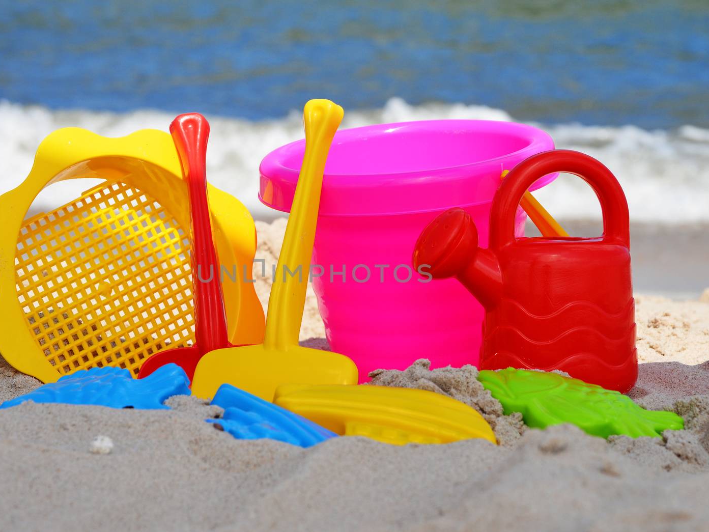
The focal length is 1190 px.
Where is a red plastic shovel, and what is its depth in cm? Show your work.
Location: (201, 255)
Edges: (192, 377), (197, 113)
Span in pixels = √((197 − 192)² + (377 − 113)²) = 264 px
Actual span ≈ 18.2 cm
Distance from the camera = focal length × actual span / span in pixels = 1190 × 18.2 / 264 = 82.0 cm
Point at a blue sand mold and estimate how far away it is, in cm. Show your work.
Location: (112, 388)
Edges: (3, 402), (187, 383)
Span in pixels = √((187 − 3)² + (402 − 383)²) = 185 px
Actual span ≈ 11.2 cm
Distance from the camera = focal length × actual span / span in pixels = 1190 × 11.2 / 185 = 72.0 cm
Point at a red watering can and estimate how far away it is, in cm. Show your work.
Location: (546, 280)
Edges: (458, 208), (634, 385)
Span in pixels = √((634 − 458)² + (385 − 208)²) = 250 px
Actual span ≈ 15.6 cm
Distance from the camera = focal length × actual span / span in pixels = 1190 × 15.6 / 250 = 74.3 cm
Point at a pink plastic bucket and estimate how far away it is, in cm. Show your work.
Location: (391, 226)
Edges: (360, 380), (433, 120)
Span in pixels = √((433 − 360)² + (380 − 120)²) = 270 px
Actual span ≈ 18.7 cm
Distance from the camera = focal length × actual span / span in pixels = 1190 × 18.7 / 270 = 82.4 cm
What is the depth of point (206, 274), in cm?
81.2
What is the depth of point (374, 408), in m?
0.658
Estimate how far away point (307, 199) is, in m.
0.781
